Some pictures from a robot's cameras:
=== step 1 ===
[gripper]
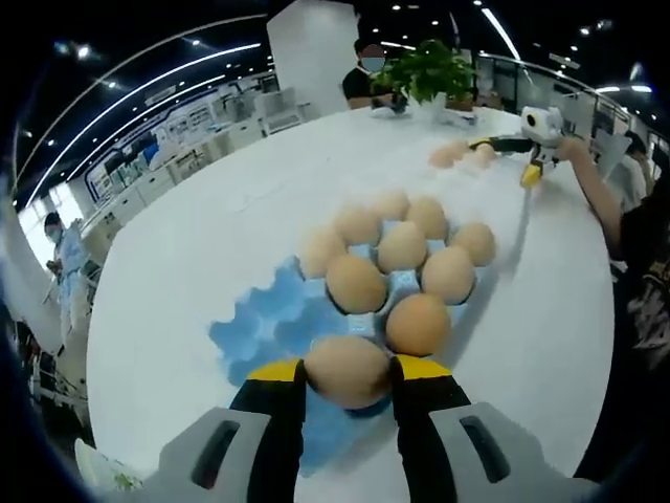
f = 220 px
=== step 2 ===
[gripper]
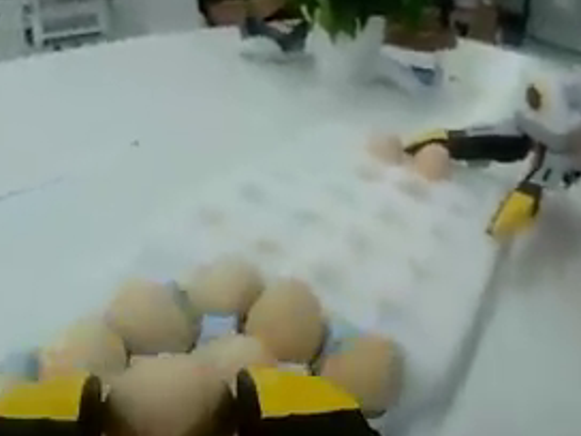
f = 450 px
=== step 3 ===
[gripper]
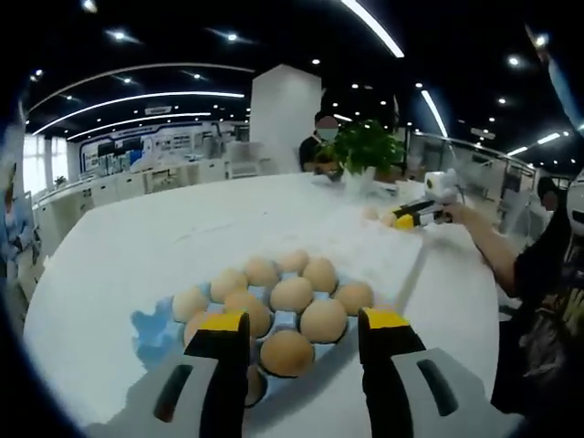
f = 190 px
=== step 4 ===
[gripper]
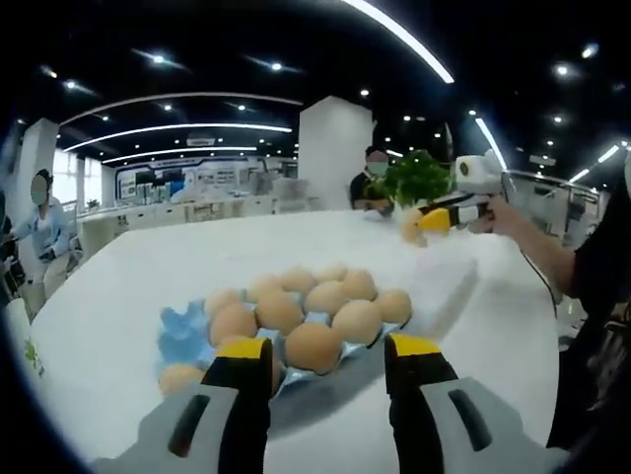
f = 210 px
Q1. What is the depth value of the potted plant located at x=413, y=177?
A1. 74.1 cm.

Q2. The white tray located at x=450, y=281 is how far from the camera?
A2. 27.1 cm.

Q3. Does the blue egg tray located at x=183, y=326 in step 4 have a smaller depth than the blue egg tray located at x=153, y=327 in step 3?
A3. Nope.

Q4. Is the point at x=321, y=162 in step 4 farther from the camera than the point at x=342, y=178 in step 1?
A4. Yep.

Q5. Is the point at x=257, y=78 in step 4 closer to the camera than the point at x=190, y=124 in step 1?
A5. Yep.

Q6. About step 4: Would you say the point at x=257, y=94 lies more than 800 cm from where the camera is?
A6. Nope.

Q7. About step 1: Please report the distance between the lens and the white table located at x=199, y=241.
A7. 32.6 cm.

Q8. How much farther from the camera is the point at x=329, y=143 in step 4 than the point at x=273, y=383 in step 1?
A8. 319.9 cm.

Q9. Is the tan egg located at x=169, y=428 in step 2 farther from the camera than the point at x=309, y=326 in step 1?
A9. Nope.

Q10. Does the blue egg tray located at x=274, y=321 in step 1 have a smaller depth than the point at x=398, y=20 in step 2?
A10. Yep.

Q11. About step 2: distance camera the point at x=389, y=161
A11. 45.0 cm.

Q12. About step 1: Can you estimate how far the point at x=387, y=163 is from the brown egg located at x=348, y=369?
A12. 32.3 cm.

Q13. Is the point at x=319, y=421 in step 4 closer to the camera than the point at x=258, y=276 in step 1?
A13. Yep.

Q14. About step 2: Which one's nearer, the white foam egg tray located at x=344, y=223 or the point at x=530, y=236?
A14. The white foam egg tray located at x=344, y=223.

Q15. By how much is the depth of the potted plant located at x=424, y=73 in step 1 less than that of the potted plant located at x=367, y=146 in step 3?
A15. 21.4 cm.

